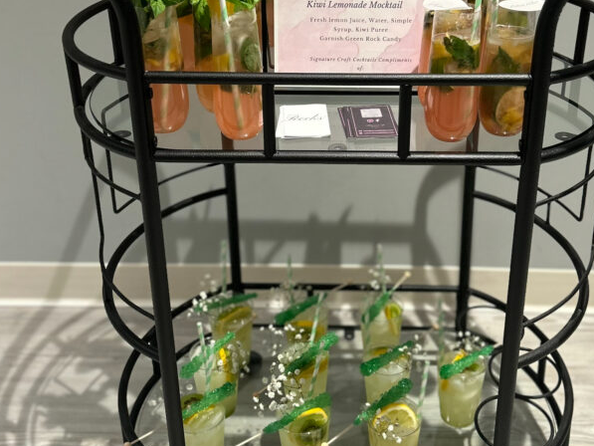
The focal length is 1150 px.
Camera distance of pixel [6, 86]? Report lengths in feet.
6.4

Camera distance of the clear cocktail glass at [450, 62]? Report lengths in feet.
4.2

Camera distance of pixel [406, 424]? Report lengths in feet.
5.1

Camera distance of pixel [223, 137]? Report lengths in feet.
4.4

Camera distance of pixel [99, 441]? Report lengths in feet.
5.9

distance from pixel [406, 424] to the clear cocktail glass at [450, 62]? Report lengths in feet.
1.8

